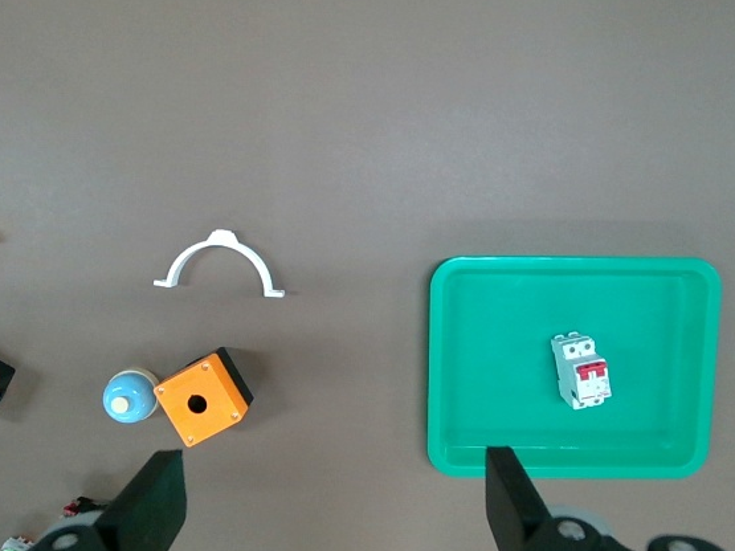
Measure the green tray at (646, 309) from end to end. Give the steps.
Physical size: about 32.8 cm
Edge pixels: (429, 367), (714, 367)
Size in pixels = 714 - 429 = 285 px
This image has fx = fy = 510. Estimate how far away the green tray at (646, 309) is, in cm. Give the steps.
Depth = focal length * physical size / size in pixels = 510 * 32.8 / 285 = 58.7 cm
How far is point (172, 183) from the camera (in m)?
0.600
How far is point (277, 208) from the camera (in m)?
0.602
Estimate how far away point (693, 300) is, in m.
0.597
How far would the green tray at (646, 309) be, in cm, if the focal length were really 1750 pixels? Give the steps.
Depth = focal length * physical size / size in pixels = 1750 * 32.8 / 285 = 201.4 cm
